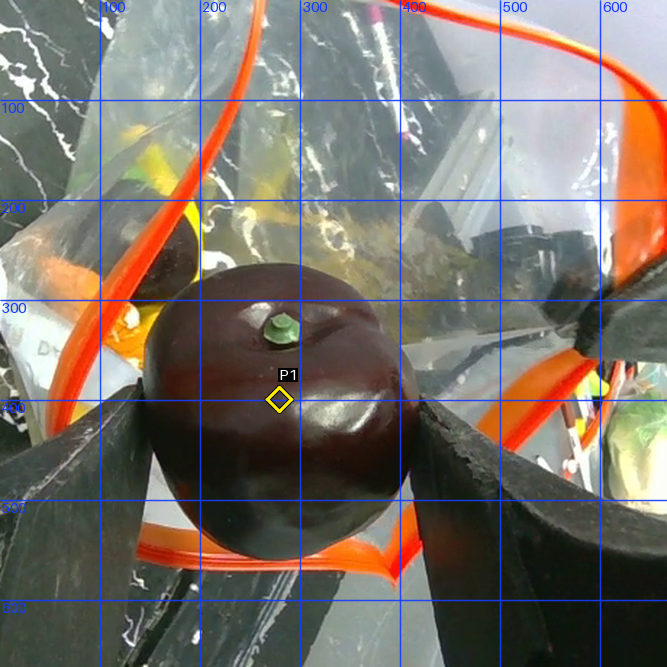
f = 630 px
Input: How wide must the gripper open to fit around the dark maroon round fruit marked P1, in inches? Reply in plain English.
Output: A grasp on the dark maroon round fruit marked P1 requires a jaw opening of about 2.2 inches.
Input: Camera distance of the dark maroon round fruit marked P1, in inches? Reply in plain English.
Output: The distance between the camera and the dark maroon round fruit marked P1 comes out to 4.6 inches.
